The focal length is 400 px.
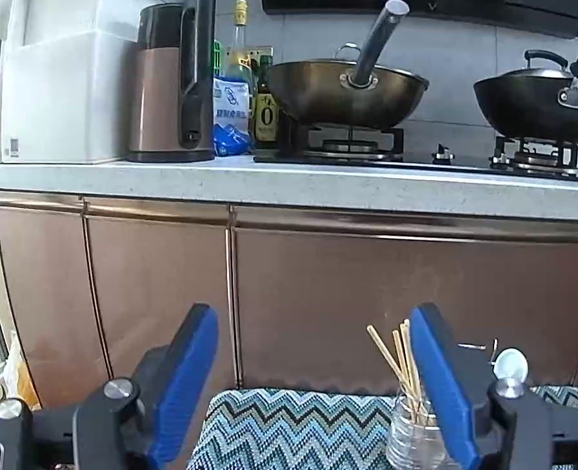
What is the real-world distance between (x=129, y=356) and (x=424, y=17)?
3.553ft

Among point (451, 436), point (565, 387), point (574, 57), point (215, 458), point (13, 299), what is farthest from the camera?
point (574, 57)

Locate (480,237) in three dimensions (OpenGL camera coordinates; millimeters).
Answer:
(259, -6, -492)

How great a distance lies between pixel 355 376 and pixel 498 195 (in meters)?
0.343

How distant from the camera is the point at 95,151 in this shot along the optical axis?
0.573 meters

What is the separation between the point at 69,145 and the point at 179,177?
218 millimetres

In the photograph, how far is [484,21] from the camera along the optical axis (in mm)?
868

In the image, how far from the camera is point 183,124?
22.78 inches

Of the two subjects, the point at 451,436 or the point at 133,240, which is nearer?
the point at 451,436

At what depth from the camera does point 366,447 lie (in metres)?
0.470

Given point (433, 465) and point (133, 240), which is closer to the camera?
point (433, 465)

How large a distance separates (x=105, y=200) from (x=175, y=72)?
0.229 metres

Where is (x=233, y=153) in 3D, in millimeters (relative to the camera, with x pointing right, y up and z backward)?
(-110, 158, -758)

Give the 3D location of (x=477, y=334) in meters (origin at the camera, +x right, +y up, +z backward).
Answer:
(0.279, -0.154, -0.532)

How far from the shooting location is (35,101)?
564mm

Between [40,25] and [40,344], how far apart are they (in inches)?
24.97

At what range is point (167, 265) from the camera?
589mm

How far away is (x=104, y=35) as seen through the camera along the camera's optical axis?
0.534m

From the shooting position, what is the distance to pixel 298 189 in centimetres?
51.4

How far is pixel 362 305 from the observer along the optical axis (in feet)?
1.803

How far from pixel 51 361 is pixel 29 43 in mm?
639

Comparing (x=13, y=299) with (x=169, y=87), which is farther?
(x=13, y=299)

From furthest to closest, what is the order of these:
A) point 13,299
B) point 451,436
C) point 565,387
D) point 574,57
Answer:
point 574,57 → point 13,299 → point 565,387 → point 451,436
